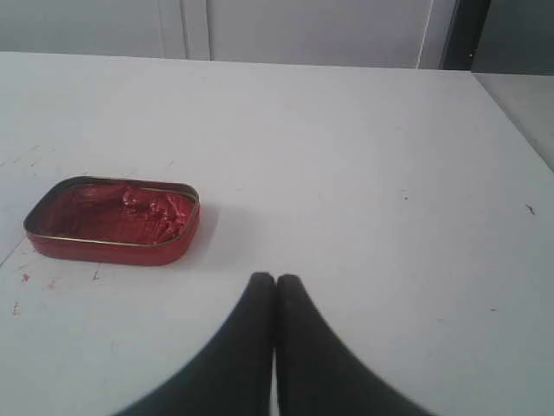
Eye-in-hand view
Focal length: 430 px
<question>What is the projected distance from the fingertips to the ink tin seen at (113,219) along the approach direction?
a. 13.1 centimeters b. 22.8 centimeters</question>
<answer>b</answer>
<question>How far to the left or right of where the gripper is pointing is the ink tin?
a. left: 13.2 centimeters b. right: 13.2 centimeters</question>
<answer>a</answer>
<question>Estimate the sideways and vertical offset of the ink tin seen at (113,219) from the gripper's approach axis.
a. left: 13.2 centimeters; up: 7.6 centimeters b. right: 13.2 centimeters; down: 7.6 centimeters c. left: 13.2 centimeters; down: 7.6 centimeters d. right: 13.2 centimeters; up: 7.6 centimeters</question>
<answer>c</answer>
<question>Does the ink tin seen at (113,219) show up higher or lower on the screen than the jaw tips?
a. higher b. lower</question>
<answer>a</answer>
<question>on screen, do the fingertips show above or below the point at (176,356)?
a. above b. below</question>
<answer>a</answer>
